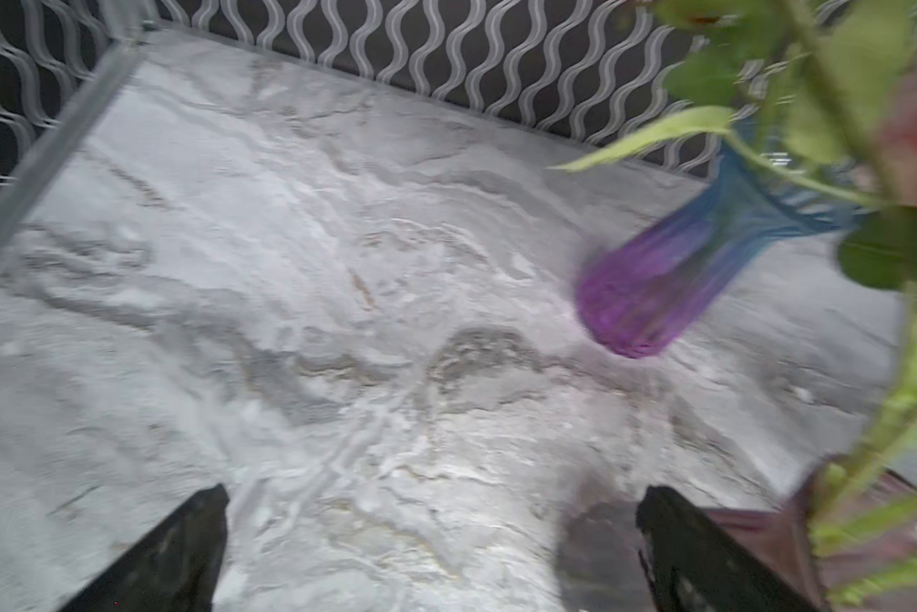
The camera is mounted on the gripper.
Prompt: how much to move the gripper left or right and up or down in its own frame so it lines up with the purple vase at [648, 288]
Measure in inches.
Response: right: 7.8 in, down: 4.2 in

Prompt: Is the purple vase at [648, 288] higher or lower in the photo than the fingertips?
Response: higher

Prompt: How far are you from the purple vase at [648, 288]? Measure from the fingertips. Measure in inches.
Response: ~14.7 in

